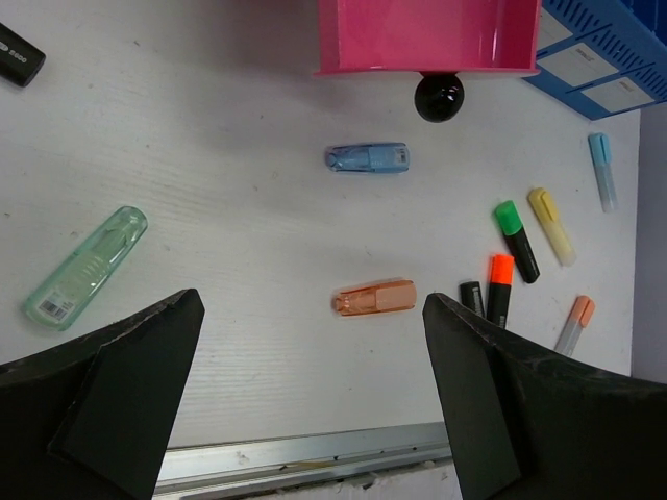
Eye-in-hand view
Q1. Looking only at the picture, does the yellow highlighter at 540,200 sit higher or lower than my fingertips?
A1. Higher.

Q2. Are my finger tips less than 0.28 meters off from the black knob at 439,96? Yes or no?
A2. Yes.

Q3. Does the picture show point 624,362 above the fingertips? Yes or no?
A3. No.

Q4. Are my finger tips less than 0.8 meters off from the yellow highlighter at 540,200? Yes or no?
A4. Yes.

